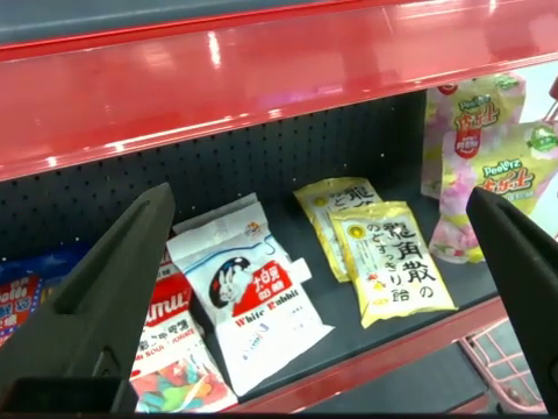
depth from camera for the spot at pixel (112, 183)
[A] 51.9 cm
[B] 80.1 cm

A

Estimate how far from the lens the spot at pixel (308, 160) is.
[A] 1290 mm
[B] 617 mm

B

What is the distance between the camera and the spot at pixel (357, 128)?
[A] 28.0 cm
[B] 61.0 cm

B

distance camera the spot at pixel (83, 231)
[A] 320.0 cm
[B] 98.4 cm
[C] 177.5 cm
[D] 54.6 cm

D

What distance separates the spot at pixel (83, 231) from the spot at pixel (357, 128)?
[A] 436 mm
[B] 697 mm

A

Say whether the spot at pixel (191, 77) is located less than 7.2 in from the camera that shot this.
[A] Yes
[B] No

A

